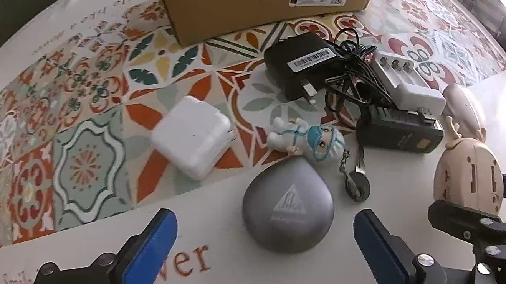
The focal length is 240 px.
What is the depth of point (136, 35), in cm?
22.9
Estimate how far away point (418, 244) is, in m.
0.139
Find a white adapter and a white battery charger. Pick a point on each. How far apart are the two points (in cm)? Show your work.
White adapter: at (406, 87), depth ~ 15.1 cm
White battery charger: at (193, 136), depth ~ 14.1 cm
Offset in the image plane ~ 15.5 cm
Depth offset = 15.1 - 14.1 = 1.0 cm
Distance = sqrt(offset in the image plane**2 + depth offset**2) = sqrt(15.5**2 + 1.0**2) = 15.5 cm
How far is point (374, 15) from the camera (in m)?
0.249
